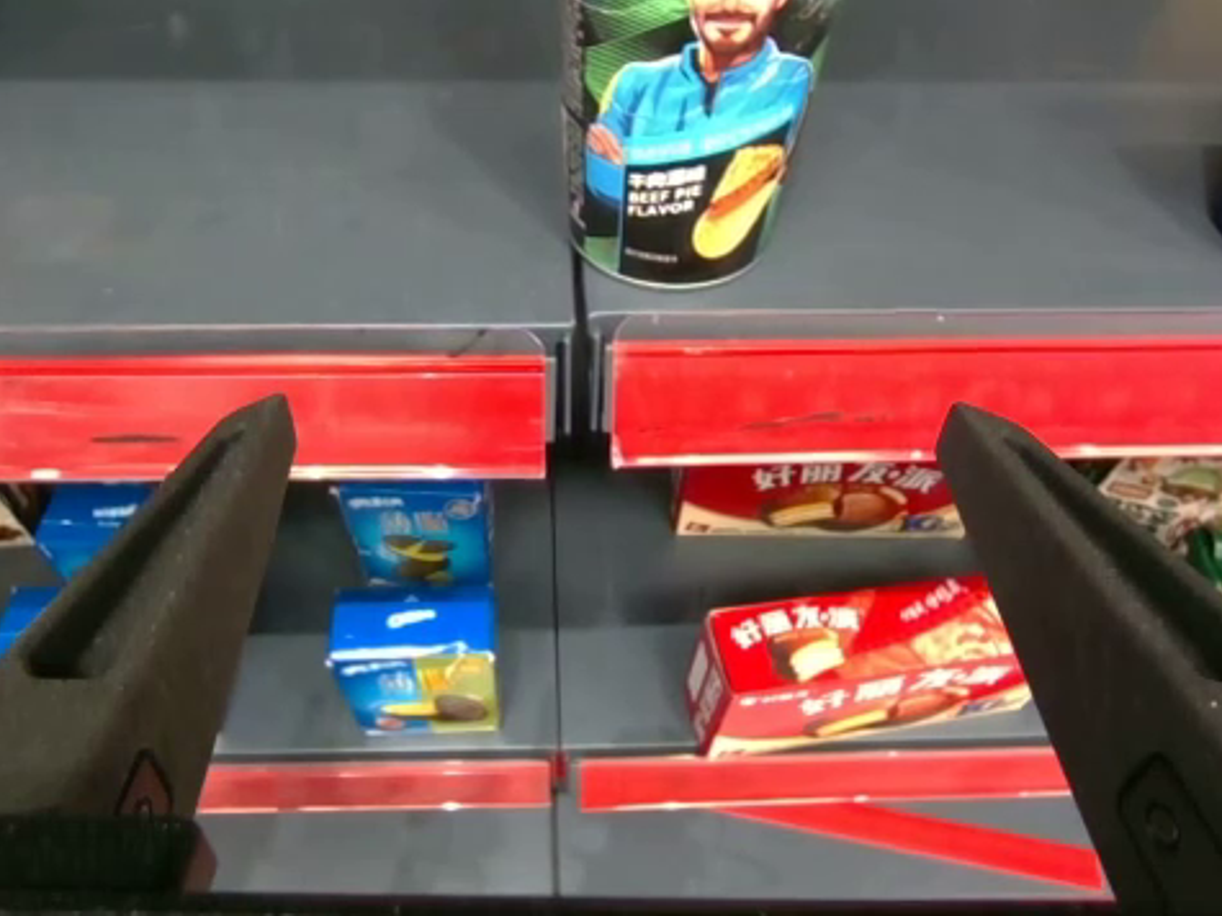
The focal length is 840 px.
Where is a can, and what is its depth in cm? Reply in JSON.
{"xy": [688, 75], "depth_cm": 20.2}
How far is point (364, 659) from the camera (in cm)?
45.8
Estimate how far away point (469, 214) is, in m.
0.279
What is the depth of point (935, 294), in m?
0.250
